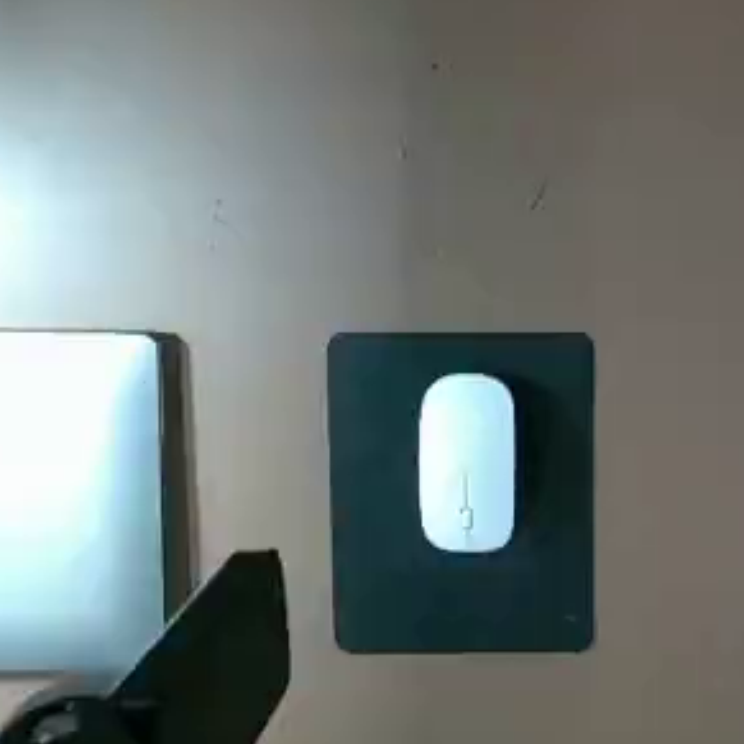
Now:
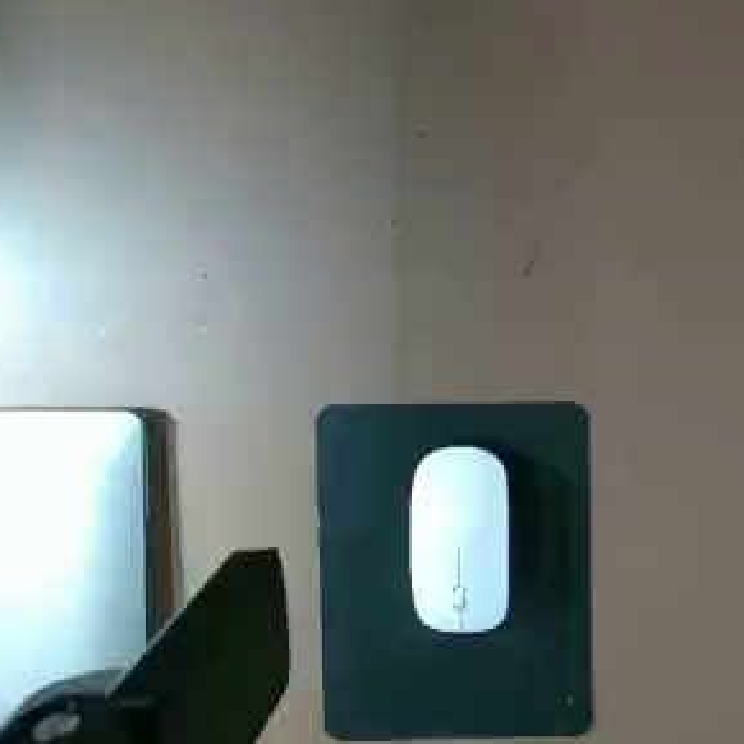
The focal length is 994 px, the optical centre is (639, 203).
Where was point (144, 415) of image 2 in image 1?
[159, 339]
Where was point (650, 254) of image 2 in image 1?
[655, 187]
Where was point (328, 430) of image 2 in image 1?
[339, 357]
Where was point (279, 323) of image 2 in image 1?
[290, 250]
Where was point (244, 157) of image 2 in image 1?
[255, 86]
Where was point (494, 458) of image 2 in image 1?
[501, 386]
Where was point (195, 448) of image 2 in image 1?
[206, 369]
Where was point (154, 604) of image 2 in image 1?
[170, 522]
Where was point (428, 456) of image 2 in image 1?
[436, 382]
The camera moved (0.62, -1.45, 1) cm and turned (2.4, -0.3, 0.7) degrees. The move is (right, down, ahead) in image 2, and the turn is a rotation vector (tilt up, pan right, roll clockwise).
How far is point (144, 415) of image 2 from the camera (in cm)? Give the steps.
Same point in image 1: (159, 339)
Lens distortion: small
Without the rotation = (159, 339) rotated by (-2.4, 0.3, -0.7) degrees = (164, 387)
Parallax in y = 387 - 415 = -28 px
Pixels from centre = 387 - 203 = 184 px
Depth = (focal length · move down - pixels from centre · move ahead) / parallax = (994 · (-1.45) - 184 · 1) / (-28) = (-1441.3 - 184) / (-28) = -1625.3 / (-28) = 58.0 cm
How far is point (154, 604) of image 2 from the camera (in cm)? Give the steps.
Same point in image 1: (170, 522)
Lens distortion: small
Without the rotation = (170, 522) rotated by (-2.4, 0.3, -0.7) degrees = (174, 574)
Parallax in y = 574 - 604 = -30 px
Pixels from centre = 574 - 203 = 371 px
Depth = (focal length · move down - pixels from centre · move ahead) / parallax = (994 · (-1.45) - 371 · 1) / (-30) = (-1441.3 - 371) / (-30) = -1812.3 / (-30) = 60.4 cm
